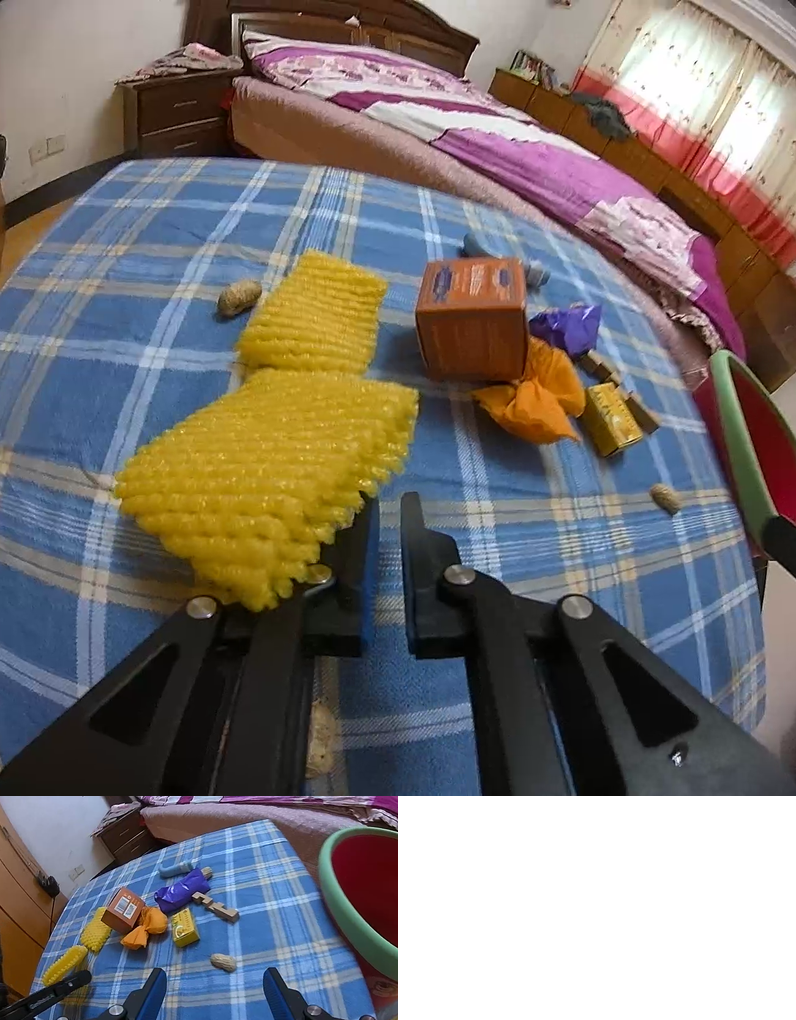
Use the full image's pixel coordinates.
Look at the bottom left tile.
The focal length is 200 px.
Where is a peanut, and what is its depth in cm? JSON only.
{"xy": [223, 962], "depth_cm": 19.1}
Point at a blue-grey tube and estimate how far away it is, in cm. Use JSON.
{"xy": [177, 869], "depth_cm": 32.7}
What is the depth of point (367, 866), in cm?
24.6
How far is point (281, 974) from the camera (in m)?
0.171
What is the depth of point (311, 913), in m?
0.201
